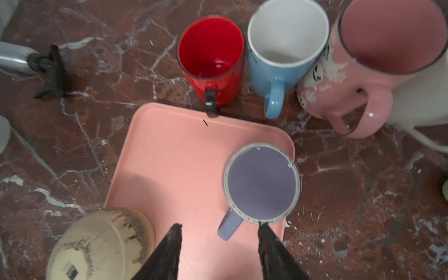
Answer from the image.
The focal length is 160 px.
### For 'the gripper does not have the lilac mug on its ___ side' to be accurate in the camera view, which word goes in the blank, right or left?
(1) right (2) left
(2) left

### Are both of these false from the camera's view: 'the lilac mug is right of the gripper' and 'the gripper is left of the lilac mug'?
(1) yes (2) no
(2) no

